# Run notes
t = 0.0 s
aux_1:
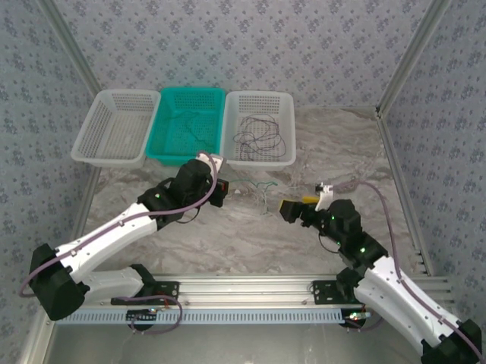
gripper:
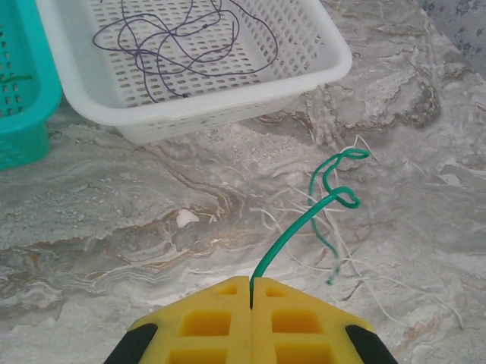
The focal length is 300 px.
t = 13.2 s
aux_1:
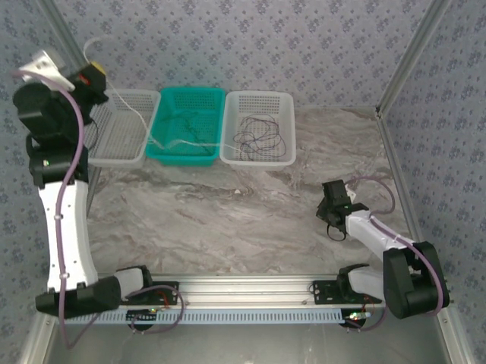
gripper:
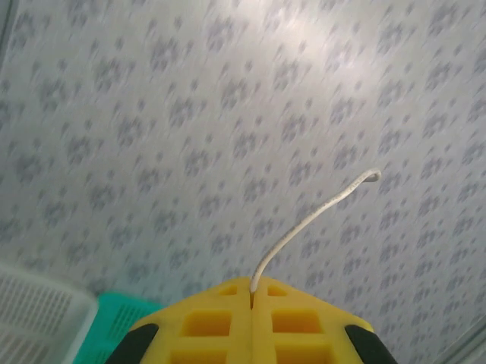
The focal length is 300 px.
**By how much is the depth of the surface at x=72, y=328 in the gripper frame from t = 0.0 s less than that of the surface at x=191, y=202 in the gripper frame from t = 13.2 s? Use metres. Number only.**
0.293

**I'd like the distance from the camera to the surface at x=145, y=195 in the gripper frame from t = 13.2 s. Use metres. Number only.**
0.516

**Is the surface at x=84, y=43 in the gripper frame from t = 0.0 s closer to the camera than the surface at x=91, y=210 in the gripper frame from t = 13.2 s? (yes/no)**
Yes.

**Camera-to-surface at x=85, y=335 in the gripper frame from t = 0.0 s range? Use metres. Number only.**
0.240

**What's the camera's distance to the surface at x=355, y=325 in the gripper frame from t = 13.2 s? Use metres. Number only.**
0.063

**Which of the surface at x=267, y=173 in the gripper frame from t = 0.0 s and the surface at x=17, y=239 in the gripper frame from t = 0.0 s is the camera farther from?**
surface at x=267, y=173 in the gripper frame from t = 0.0 s

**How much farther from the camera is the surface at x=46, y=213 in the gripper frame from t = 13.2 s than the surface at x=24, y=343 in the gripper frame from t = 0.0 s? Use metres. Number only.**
0.275

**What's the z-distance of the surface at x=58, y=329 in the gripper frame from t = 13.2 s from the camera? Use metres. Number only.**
0.540

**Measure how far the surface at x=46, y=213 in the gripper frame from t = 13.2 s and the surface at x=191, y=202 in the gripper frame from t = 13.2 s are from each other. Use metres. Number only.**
0.247

